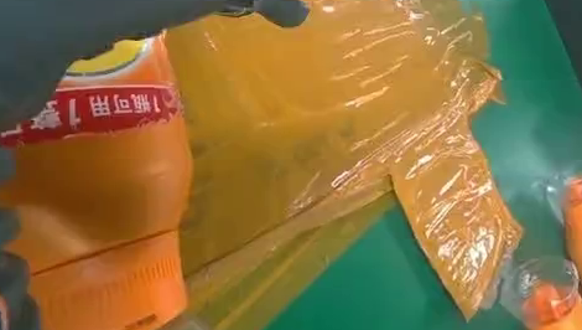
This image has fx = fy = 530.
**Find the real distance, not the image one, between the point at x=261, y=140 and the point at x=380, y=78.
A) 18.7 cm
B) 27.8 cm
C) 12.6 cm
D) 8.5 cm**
C

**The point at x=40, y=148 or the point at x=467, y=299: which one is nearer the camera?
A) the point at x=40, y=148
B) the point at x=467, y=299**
A

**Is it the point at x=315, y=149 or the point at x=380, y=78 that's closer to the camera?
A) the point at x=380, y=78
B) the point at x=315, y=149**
B

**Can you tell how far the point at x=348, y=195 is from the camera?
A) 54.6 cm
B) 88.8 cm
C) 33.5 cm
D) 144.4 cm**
C

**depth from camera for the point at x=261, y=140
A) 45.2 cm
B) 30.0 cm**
B

